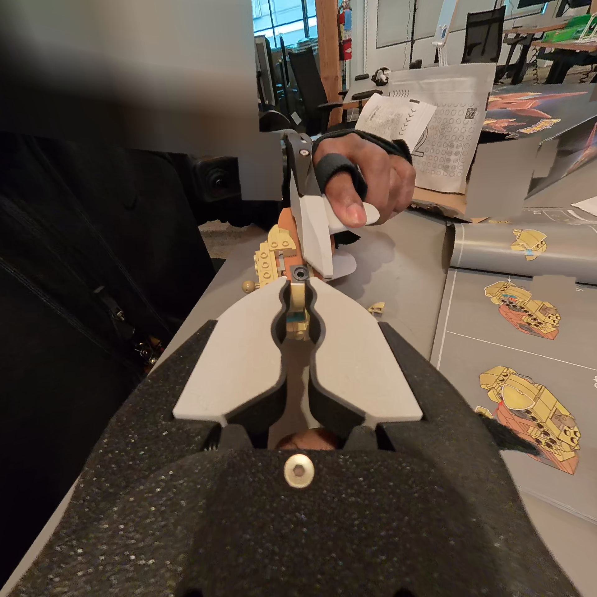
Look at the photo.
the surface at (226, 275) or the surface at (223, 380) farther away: The surface at (226, 275).
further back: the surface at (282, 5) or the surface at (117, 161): The surface at (282, 5).
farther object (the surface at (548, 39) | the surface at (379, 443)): The surface at (548, 39).
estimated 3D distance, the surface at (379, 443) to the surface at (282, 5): 616.4cm.
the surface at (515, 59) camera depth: 341.9cm.
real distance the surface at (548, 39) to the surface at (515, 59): 136.8cm.
